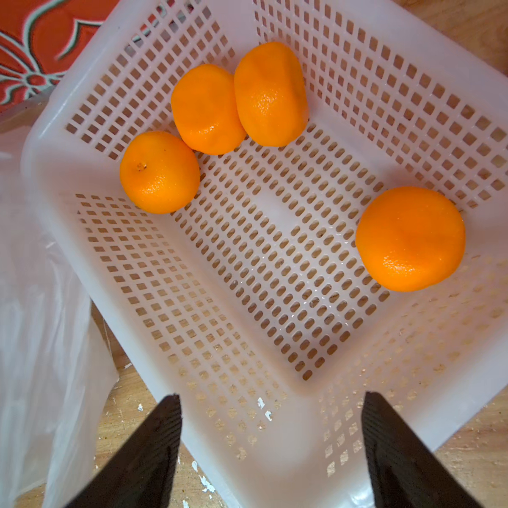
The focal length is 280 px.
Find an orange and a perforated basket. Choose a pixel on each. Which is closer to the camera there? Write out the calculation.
Orange: at (410, 235), depth ≈ 20.3 cm
Perforated basket: at (252, 318), depth ≈ 27.8 cm
Depths: 20.3 < 27.8
Closer: orange
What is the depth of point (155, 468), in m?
0.076
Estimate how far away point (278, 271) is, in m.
0.277
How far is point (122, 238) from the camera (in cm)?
25.7
